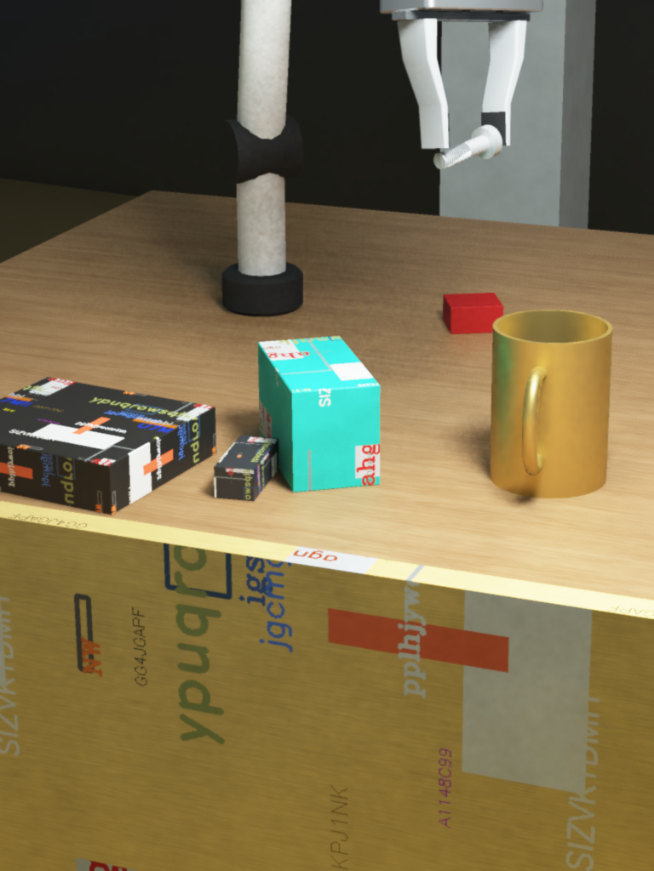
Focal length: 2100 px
Query: How far is the surface at (269, 191) from me, looking through this camera?
Result: 1.85 metres
Query: What's the length of the vector from the block at (471, 312) to the surface at (269, 191)?
Result: 0.21 metres
Query: What's the camera's distance to the box at (246, 468)?
Result: 1.45 metres
Query: Roughly how far is the box at (246, 468) from the surface at (40, 19) in the actual scene?
Result: 3.73 metres
Query: i need the depth for the surface at (7, 384)
Result: 1.71 metres
Query: Say the depth of the surface at (525, 495).
Result: 1.46 metres
